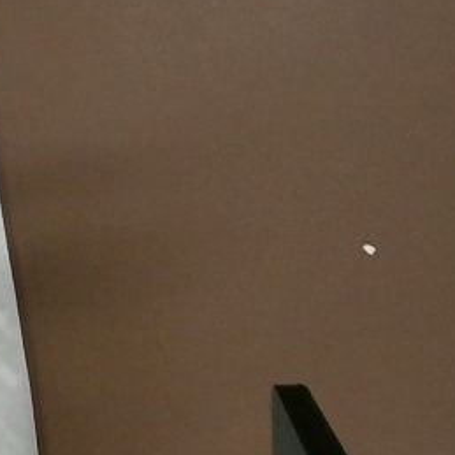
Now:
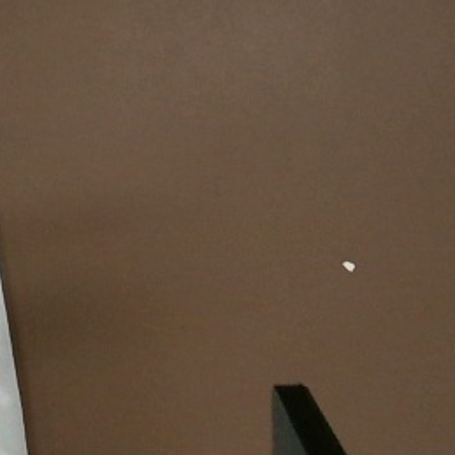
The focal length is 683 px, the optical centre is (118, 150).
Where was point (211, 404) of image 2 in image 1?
[224, 386]
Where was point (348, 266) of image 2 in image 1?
[360, 247]
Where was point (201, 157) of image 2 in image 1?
[218, 134]
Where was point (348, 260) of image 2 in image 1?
[361, 241]
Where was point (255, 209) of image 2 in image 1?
[273, 189]
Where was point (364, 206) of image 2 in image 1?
[386, 187]
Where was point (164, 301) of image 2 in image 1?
[177, 281]
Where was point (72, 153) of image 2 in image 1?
[85, 129]
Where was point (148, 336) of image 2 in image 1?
[160, 317]
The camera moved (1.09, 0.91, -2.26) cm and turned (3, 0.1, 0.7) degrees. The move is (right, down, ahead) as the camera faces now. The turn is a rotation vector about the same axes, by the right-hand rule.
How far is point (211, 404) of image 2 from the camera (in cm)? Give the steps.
In image 1: (224, 386)
Lens distortion: small
Corrected for the turn = (224, 386) rotated by (-3, -0.1, -0.7) degrees = (228, 425)
Disparity in y = 425 - 404 = 21 px
Pixels from centre = 425 - 150 = 275 px
Depth = (focal length * move down - pixels from centre * move ahead) / disparity = (683 * 0.91 - 275 * (-2.26)) / 21 = (621.53 - (-621.5)) / 21 = 1243.03 / 21 = 59.2 cm
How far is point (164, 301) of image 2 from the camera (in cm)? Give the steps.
In image 1: (177, 281)
Lens distortion: small
Corrected for the turn = (177, 281) rotated by (-3, -0.1, -0.7) degrees = (178, 318)
Disparity in y = 318 - 301 = 17 px
Pixels from centre = 318 - 150 = 168 px
Depth = (focal length * move down - pixels from centre * move ahead) / disparity = (683 * 0.91 - 168 * (-2.26)) / 17 = (621.53 - (-379.68)) / 17 = 1001.21 / 17 = 58.9 cm
